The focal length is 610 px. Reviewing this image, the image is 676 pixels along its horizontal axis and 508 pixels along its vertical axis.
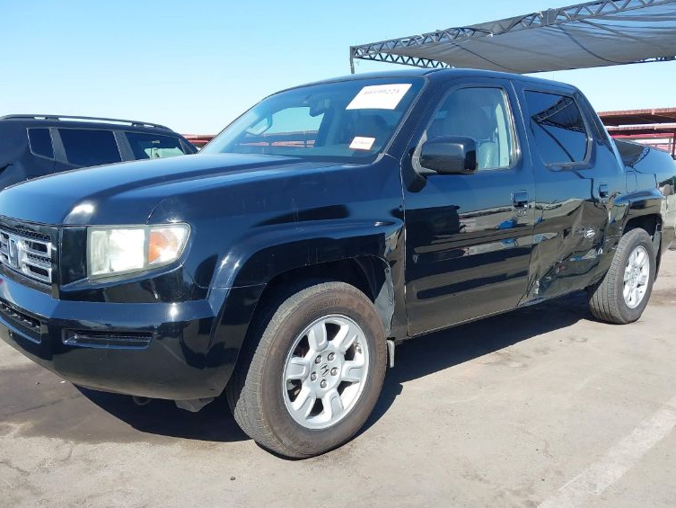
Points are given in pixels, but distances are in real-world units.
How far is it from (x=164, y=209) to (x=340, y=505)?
4.49ft

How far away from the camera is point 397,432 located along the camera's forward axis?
10.1 feet

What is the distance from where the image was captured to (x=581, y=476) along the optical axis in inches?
105

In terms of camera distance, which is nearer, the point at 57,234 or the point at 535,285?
the point at 57,234

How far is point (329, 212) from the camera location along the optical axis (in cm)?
279

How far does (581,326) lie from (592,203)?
1.28m

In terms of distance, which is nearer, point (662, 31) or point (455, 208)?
point (455, 208)

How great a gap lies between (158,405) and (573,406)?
234cm

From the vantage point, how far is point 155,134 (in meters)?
7.78

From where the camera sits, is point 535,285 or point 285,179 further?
point 535,285

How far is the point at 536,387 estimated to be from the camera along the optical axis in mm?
3696

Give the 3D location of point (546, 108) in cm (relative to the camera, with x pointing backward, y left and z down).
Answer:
(-426, -145, -101)

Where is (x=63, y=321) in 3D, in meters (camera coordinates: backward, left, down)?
(-2.45, 1.10, 0.27)

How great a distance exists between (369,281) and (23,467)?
1799mm

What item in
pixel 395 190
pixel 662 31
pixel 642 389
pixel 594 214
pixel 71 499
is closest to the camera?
pixel 71 499

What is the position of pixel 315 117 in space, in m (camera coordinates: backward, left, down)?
(-3.73, 0.14, -0.83)

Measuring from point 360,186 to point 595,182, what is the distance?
2.28 metres

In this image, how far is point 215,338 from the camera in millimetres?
2417

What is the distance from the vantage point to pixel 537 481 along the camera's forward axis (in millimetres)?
2628

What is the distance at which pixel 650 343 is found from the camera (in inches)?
183

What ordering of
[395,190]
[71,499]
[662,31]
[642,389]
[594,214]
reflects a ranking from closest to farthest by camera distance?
[71,499] < [395,190] < [642,389] < [594,214] < [662,31]

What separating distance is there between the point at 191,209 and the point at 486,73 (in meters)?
2.28

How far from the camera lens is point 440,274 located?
3.28m
